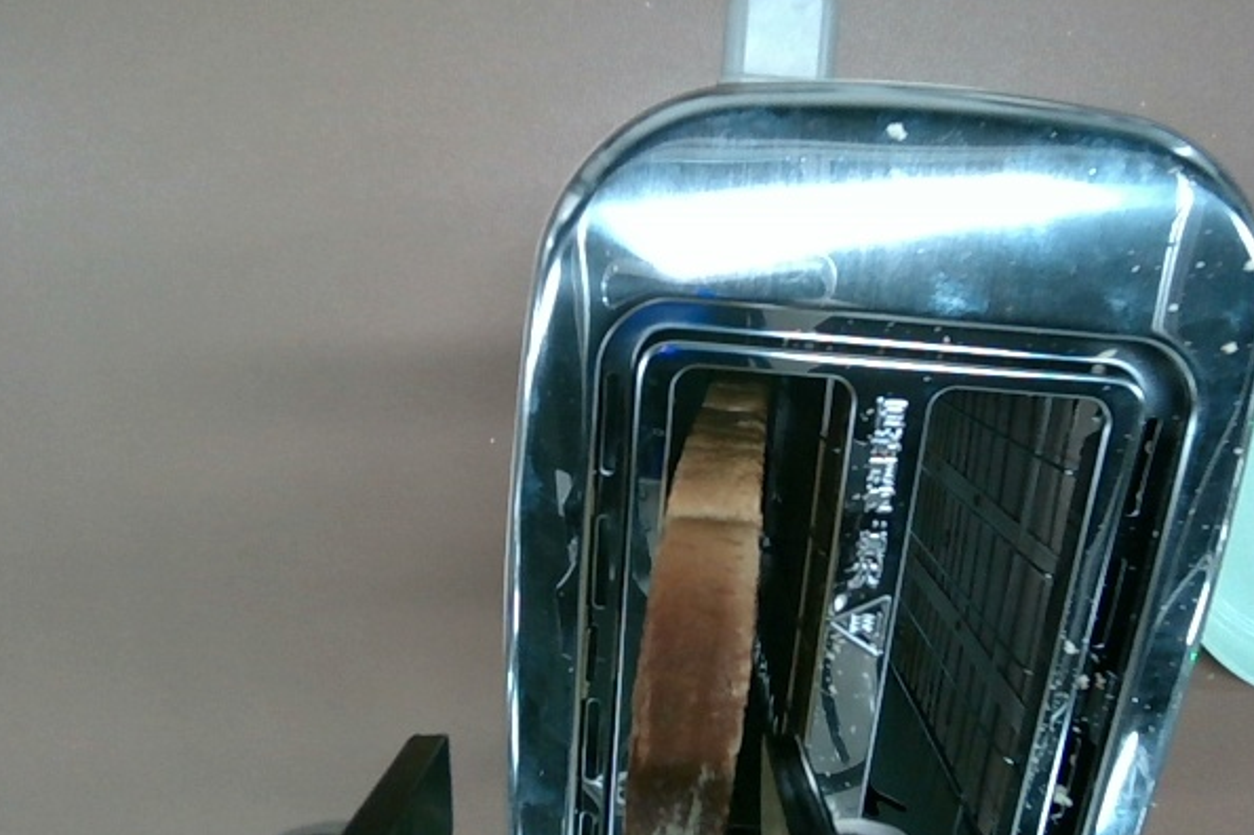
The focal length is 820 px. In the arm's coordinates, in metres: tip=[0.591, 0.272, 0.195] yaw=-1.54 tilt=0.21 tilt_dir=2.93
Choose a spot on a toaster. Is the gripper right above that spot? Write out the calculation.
Toaster: at (997, 304)
Where the gripper would land: (613, 717)
Gap right in the picture ≈ 0.078 m
Gap up in the picture ≈ 0.090 m
Picture right, in the arm's axes = (cos(yaw), sin(yaw)) = (cos(-1.54), sin(-1.54)) = (0.031, -1.000)
Picture up, in the arm's axes = (-sin(yaw), cos(yaw)) = (1.000, 0.031)
Move = gap right × picture right + gap up × picture up = 0.078 × (0.031, -1.000) + 0.090 × (1.000, 0.031) = (0.092, -0.075) m
Goal = tip + move = (0.591, 0.272) + (0.092, -0.075) = (0.683, 0.197) m
Length of the move = √(0.092² + (-0.075)²) = 0.119 m
Lined up (within 0.02 m)? 0.119 ≥ 0.02, so no
